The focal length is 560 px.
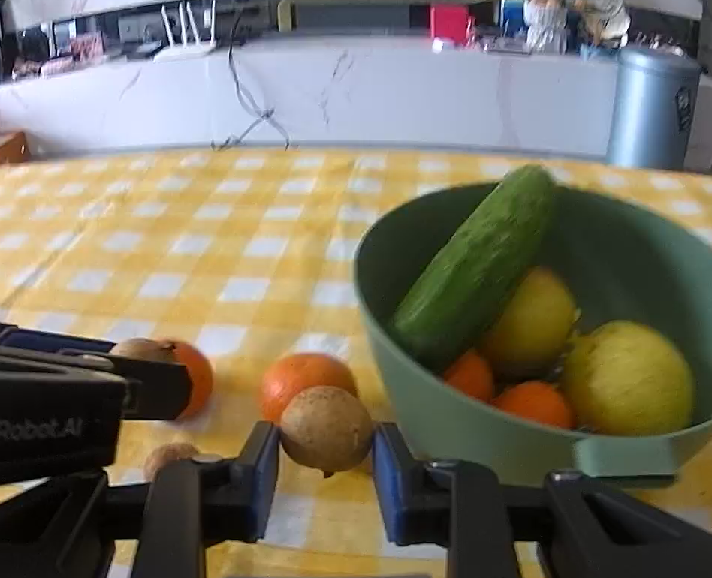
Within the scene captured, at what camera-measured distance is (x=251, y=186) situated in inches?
20.56

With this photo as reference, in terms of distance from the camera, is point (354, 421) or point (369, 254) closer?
point (354, 421)

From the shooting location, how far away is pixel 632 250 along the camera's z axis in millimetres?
305

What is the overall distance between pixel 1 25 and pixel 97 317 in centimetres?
228.3

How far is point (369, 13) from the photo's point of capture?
1.78m

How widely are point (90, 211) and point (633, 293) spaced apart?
1.528 feet

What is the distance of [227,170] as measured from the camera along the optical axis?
556mm

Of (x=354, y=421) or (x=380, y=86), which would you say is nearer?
(x=354, y=421)

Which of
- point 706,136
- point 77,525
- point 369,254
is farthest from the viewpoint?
point 706,136

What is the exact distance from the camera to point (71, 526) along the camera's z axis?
0.07 metres

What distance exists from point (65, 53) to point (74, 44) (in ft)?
0.22

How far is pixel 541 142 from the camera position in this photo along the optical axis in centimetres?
169.4

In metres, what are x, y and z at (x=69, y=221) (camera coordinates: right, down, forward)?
(-0.270, -0.065, 0.481)

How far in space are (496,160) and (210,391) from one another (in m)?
0.40

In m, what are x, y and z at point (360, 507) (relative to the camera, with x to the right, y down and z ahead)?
(0.002, 0.096, 0.237)

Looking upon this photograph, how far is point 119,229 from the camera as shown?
46.3 cm

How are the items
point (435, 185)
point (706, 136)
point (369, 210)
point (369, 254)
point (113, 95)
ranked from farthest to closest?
point (113, 95) > point (706, 136) > point (435, 185) > point (369, 210) > point (369, 254)

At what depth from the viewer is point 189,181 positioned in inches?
21.23

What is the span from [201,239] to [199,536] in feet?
1.28

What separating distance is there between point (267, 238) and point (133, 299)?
0.383ft

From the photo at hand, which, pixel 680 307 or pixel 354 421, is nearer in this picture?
pixel 354 421

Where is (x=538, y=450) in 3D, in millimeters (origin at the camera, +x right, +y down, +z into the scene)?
(61, 53, 174)

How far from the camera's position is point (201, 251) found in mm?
424
